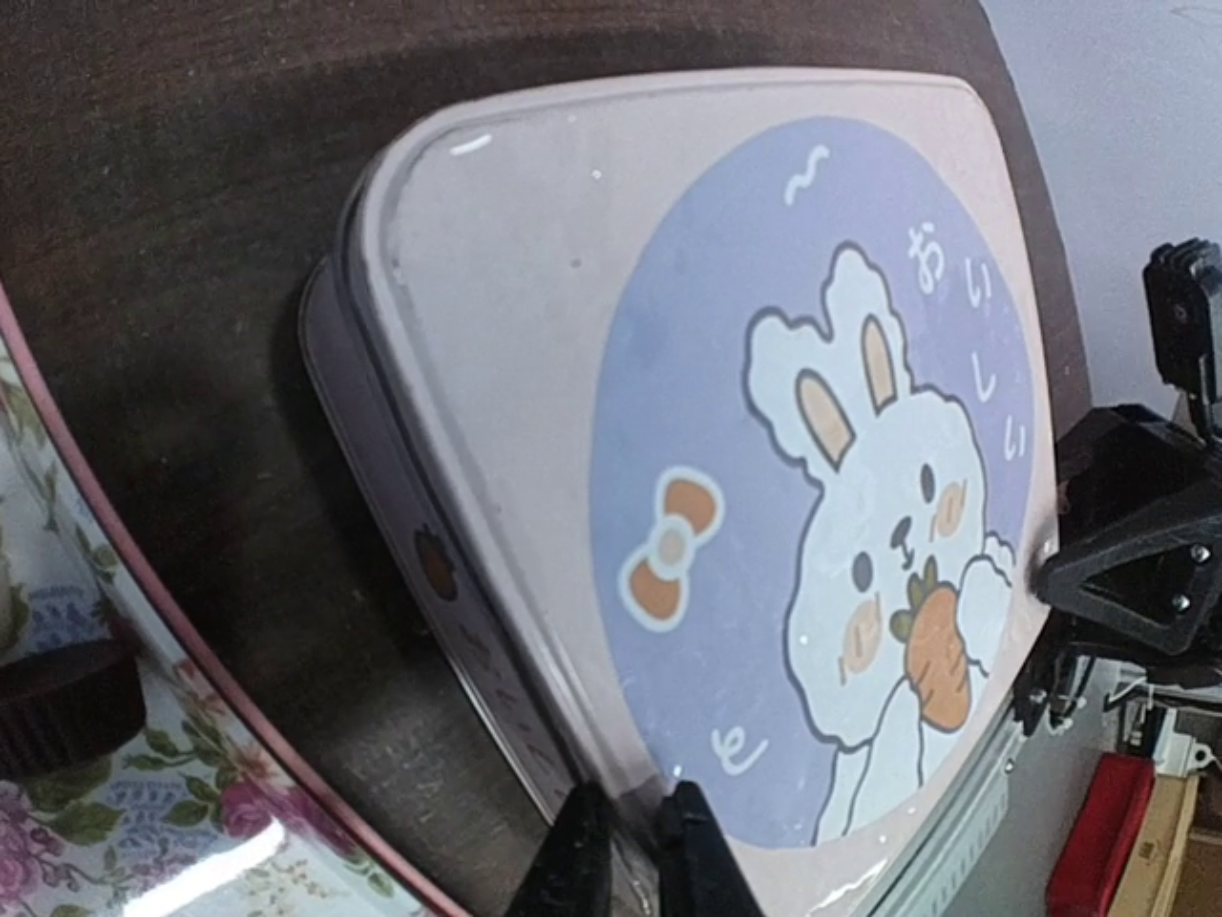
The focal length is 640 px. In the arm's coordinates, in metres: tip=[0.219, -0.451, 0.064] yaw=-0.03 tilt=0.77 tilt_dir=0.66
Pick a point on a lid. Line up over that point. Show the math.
Lid: pixel (707, 325)
Going straight down, the gripper lands at: (634, 810)
Offset right in the image ~ 0.009 m
Offset up in the image ~ 0.076 m
Image right, in the arm's axes = (cos(yaw), sin(yaw)) = (cos(-0.03), sin(-0.03)) = (1.000, -0.030)
Image up, in the arm's axes = (-sin(yaw), cos(yaw)) = (0.030, 1.000)
Move = offset right * image right + offset up * image up = 0.009 * (1.000, -0.030) + 0.076 * (0.030, 1.000) = (0.011, 0.076) m
Target = tip + move = (0.219, -0.451) + (0.011, 0.076) = (0.230, -0.375) m
Distance to move = sqrt(0.011**2 + 0.076**2) = 0.077 m
Lined up already (within 0.02 m)? 0.077 >= 0.02, so no
